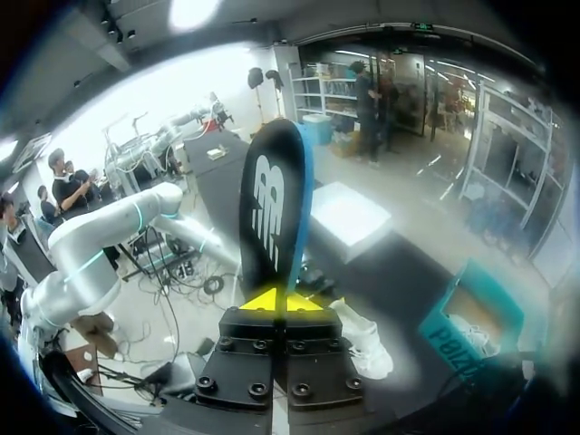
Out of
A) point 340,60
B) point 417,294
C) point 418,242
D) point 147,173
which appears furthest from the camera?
point 340,60

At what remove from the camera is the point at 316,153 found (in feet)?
11.472

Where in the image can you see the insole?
[272,203]

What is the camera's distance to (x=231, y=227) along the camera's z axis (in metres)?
0.973

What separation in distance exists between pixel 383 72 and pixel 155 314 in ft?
15.637

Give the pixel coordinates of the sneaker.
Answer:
(367, 341)

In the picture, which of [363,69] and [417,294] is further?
[363,69]

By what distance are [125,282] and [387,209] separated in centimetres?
332.8

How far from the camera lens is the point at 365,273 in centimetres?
65.5

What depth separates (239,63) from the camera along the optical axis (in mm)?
3261

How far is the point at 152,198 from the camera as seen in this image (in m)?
0.462

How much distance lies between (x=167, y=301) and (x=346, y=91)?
4.244 meters

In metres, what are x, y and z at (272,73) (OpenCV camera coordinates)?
(-0.289, -3.632, 3.749)

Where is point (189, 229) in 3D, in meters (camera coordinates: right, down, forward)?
(-0.320, 0.034, 0.597)

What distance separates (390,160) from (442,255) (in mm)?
2128

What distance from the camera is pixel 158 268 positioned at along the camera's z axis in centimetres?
171.1

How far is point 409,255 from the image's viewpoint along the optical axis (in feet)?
2.192

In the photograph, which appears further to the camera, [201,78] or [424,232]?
[201,78]

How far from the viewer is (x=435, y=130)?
3892mm
